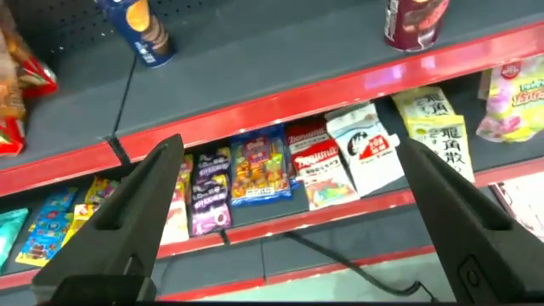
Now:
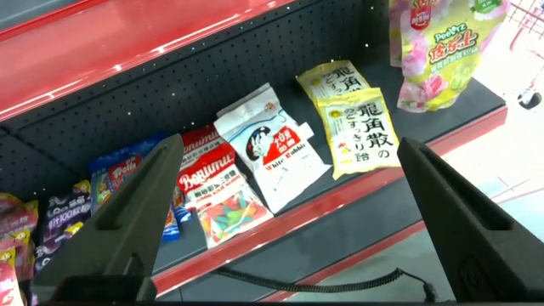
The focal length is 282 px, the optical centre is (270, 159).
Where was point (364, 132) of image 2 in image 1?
[442, 149]
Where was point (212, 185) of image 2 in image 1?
[318, 167]
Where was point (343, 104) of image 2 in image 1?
[429, 125]
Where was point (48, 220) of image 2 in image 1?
[199, 169]
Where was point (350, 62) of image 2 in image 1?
[441, 90]
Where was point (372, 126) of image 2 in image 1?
[450, 146]
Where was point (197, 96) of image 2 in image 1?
hidden
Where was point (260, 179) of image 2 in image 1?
[353, 170]
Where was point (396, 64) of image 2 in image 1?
[483, 97]
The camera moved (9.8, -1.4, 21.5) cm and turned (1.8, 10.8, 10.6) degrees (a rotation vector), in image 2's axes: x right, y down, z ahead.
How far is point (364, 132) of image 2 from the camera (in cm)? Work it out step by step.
In image 1: (442, 149)
Lens distortion: small
Without the rotation = (442, 149) rotated by (-1.8, -10.8, -10.6) degrees = (372, 134)
Disparity in x = 372 - 364 = 8 px, too small to triangulate
Estimated depth ≈ 53.7 cm
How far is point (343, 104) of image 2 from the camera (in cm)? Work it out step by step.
In image 1: (429, 125)
Lens distortion: small
Without the rotation = (429, 125) rotated by (-1.8, -10.8, -10.6) degrees = (358, 115)
Disparity in x = 358 - 343 = 15 px
Pixels from centre = 358 - 270 = 88 px
Depth = (focal length × move right - pixels from centre × move ahead) / disparity = (282 × 9.8 - 88 × 21.5) / 15 = (2763.6 - 1892) / 15 = 871.6 / 15 = 58.1 cm
